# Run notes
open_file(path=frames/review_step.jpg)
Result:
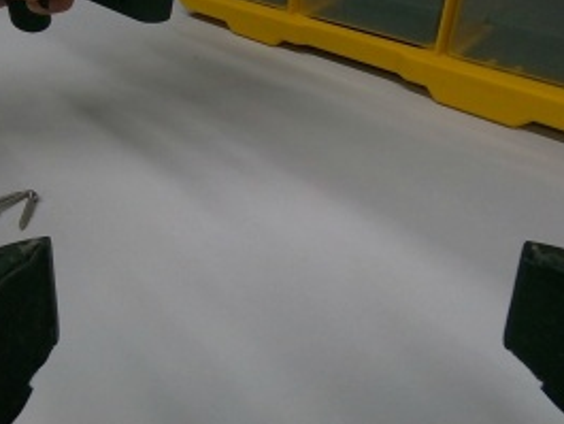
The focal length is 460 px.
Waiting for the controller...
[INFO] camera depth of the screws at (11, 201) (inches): 9.5
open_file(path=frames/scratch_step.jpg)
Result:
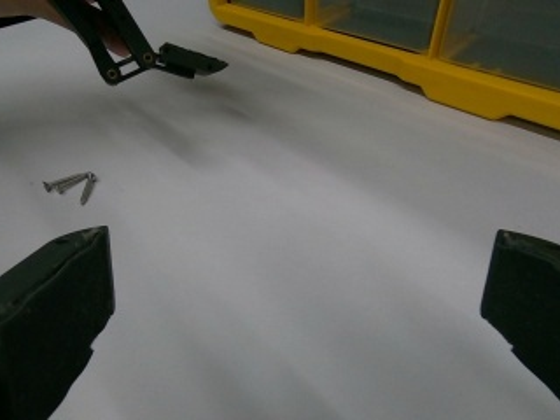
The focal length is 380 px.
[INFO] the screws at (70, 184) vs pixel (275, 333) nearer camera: pixel (275, 333)
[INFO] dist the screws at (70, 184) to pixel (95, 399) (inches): 5.8
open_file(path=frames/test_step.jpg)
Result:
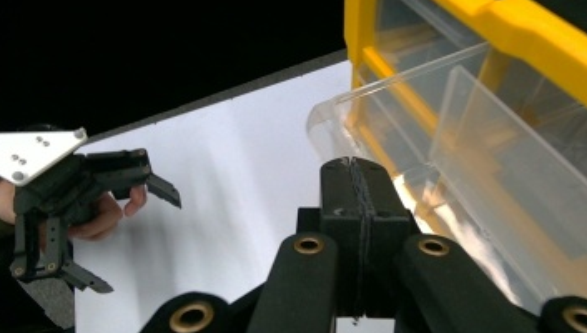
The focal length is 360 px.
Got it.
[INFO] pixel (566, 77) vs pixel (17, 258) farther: pixel (17, 258)
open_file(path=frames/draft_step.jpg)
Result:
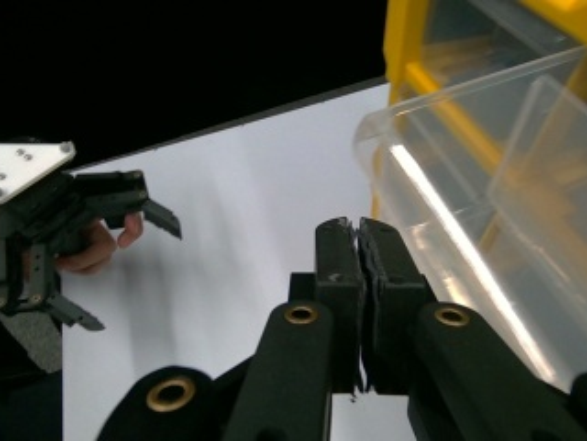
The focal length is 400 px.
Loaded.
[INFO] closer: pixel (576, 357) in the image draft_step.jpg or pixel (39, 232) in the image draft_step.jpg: pixel (576, 357) in the image draft_step.jpg
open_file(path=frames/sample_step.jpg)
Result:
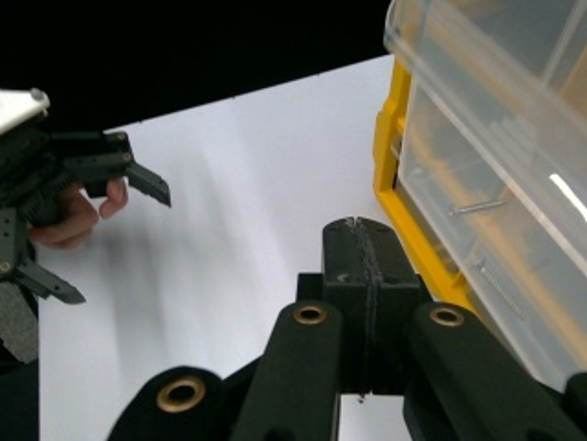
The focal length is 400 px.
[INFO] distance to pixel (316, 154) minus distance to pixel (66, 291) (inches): 8.8
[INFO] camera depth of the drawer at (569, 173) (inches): 7.1
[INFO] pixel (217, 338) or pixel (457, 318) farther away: pixel (217, 338)
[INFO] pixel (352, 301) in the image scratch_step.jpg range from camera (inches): 6.8
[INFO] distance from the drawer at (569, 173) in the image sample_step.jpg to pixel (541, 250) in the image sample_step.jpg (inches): 2.5
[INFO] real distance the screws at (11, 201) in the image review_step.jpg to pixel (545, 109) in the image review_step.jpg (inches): 11.7
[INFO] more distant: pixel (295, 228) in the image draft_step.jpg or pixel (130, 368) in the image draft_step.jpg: pixel (295, 228) in the image draft_step.jpg
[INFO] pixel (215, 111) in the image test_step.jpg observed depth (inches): 23.0
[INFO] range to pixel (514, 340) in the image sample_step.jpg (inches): 10.0
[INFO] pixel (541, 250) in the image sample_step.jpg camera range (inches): 8.9
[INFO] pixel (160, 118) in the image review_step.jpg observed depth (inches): 11.9
